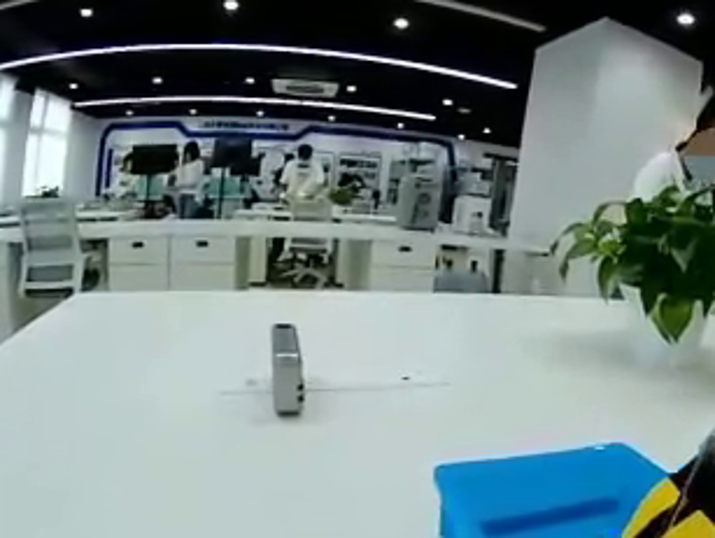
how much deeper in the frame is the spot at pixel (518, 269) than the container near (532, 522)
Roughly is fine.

about 3057 millimetres

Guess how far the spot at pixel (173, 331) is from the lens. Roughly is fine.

about 778 millimetres

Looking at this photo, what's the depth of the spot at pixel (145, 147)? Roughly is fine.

about 4898 millimetres

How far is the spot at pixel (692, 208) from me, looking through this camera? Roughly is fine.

about 644 millimetres

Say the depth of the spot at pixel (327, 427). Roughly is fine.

about 476 millimetres

